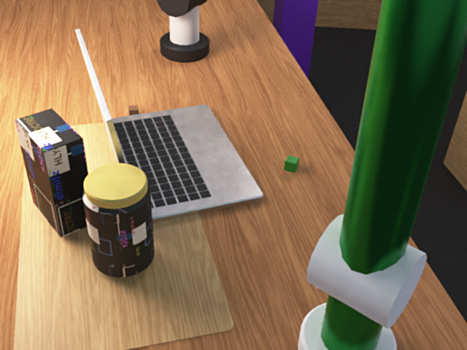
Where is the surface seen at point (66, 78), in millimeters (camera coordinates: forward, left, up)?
(1245, 368, 213)

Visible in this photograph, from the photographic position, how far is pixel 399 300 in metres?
0.574

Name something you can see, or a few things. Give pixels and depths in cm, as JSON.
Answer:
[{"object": "jar", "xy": [119, 219], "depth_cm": 71.7}, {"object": "laptop", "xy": [179, 157], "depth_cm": 100.0}]

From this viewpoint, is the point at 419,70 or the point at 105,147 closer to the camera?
the point at 419,70

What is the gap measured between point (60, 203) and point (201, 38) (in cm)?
68.0

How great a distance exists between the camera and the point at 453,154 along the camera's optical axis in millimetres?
2227

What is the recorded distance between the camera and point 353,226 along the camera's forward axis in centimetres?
54.6

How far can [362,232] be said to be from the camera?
1.770ft

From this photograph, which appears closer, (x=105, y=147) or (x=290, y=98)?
(x=105, y=147)

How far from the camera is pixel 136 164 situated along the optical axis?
978 mm

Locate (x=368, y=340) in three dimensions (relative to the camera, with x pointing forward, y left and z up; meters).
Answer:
(0.637, -0.152, -0.186)

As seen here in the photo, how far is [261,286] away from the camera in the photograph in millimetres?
788

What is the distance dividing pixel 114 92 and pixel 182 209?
1.390ft

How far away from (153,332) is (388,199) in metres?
0.367

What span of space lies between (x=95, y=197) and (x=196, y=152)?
33.5 centimetres

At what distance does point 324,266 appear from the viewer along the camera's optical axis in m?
0.591

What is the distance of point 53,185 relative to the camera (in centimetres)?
78.7
